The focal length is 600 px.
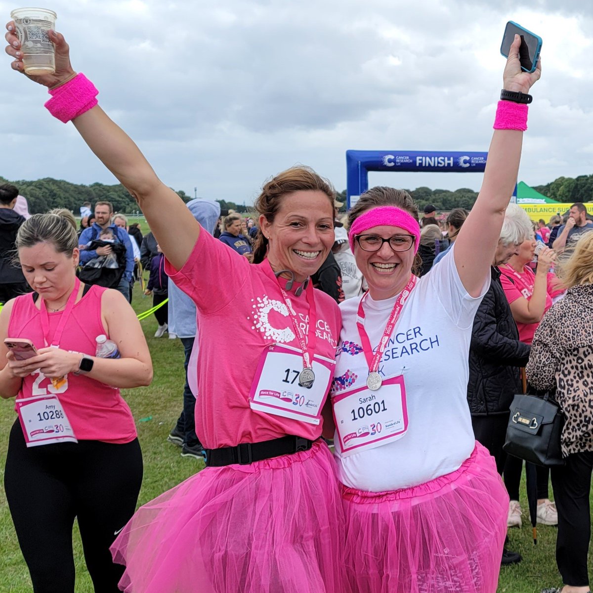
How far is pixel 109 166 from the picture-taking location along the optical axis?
162 cm

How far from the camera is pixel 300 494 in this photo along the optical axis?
6.07ft

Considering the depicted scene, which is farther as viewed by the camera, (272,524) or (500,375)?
(500,375)

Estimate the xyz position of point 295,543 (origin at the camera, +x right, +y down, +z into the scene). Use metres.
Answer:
(0.00, 0.75, 1.83)

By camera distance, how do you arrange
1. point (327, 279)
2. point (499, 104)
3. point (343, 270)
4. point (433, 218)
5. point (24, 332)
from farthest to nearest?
point (433, 218) > point (343, 270) > point (327, 279) > point (24, 332) > point (499, 104)

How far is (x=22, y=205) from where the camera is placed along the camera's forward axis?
24.4ft

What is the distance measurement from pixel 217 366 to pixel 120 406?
0.97 m

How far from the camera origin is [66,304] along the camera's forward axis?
256cm

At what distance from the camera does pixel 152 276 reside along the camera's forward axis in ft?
28.9

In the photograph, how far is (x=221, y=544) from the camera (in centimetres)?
182

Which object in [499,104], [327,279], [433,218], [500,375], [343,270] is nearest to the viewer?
[499,104]

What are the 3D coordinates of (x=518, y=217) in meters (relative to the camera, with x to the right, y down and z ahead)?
(1.36, -0.48, 3.69)

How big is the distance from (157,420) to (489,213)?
5.08 meters

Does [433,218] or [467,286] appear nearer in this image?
[467,286]

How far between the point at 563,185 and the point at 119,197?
1806 inches

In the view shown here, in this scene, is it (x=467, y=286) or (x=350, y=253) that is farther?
(x=350, y=253)

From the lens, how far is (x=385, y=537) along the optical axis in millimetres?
1876

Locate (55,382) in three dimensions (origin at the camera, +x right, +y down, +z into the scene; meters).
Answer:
(-0.99, 0.35, 2.47)

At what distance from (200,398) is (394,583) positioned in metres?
0.83

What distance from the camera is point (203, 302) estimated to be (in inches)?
72.5

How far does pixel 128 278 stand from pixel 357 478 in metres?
6.43

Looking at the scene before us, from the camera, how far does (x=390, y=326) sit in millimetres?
1995

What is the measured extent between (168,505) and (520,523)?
2.93 metres
